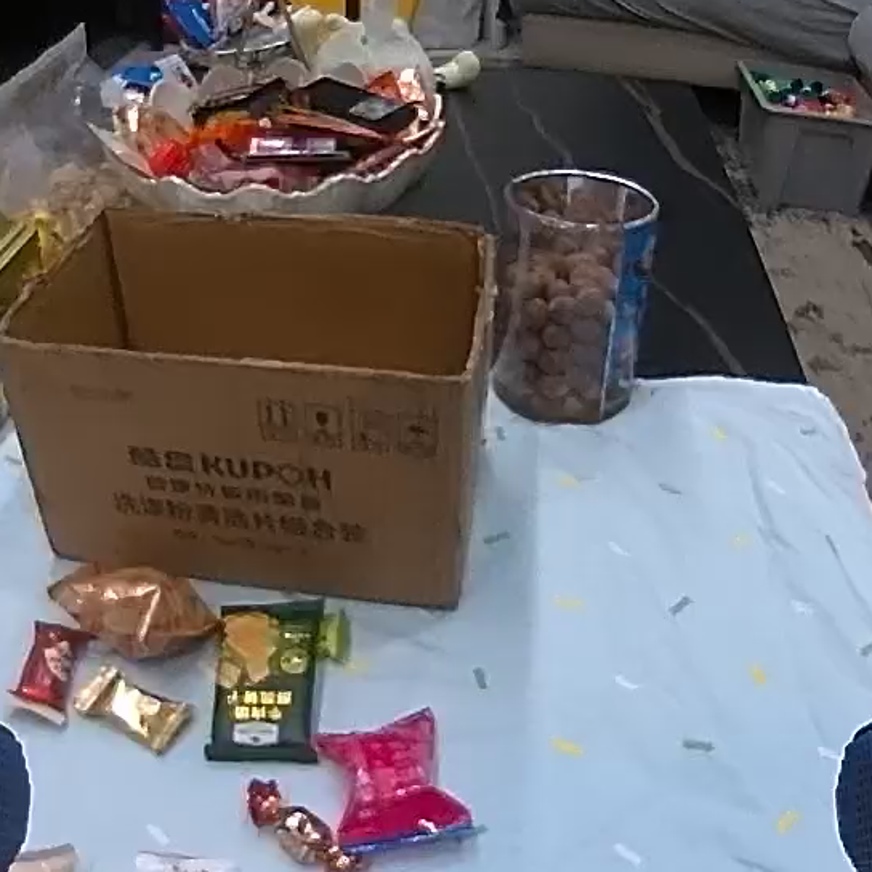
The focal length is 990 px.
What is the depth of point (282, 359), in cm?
60.8
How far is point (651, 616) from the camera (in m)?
0.518
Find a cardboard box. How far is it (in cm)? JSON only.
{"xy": [238, 398], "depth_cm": 44.5}
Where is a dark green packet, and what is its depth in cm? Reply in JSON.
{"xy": [273, 651], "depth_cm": 47.2}
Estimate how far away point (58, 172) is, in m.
0.766
